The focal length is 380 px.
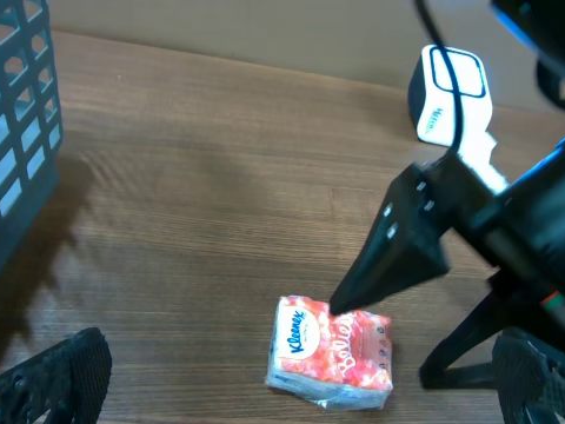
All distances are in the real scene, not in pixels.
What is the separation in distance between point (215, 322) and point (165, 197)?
13.0cm

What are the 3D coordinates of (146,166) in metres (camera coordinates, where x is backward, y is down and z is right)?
(-0.362, -0.042, -0.125)

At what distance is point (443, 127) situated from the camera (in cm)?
46.8

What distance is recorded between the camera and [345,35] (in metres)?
0.554

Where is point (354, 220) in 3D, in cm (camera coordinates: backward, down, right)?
(-35.4, 0.8, 6.8)

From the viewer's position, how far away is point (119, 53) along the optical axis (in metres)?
0.526

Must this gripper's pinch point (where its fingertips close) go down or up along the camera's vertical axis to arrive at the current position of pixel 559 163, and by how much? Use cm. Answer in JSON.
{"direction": "up", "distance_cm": 5.5}

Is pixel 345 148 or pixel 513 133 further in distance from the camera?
pixel 513 133

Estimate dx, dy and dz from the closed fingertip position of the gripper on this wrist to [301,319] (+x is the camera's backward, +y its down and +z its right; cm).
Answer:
(-13.9, 3.2, 0.7)

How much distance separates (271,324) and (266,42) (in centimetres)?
44.5

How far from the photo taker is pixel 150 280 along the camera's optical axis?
0.273 metres

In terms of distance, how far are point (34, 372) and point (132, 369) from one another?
171 mm

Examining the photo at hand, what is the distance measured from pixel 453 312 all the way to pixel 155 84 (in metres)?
0.419

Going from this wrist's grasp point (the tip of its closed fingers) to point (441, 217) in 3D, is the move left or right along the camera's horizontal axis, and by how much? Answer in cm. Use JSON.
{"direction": "right", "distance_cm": 6.6}

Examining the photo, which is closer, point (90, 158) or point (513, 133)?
point (90, 158)

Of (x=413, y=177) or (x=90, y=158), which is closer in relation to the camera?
(x=413, y=177)

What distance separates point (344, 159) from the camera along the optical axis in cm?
42.4

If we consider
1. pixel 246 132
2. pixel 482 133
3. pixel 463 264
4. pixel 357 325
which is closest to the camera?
pixel 357 325

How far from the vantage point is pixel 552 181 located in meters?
0.151

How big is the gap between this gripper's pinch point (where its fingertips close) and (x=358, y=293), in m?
0.094

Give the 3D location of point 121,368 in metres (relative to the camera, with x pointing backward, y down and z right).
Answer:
(-0.227, 0.091, -0.093)

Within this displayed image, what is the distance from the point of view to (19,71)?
24.7 cm

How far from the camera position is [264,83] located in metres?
0.534

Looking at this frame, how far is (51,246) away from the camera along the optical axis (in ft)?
0.922

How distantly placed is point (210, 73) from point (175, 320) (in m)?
0.378

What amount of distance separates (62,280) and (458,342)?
0.254m

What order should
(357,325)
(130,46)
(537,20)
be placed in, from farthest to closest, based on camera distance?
(130,46)
(357,325)
(537,20)
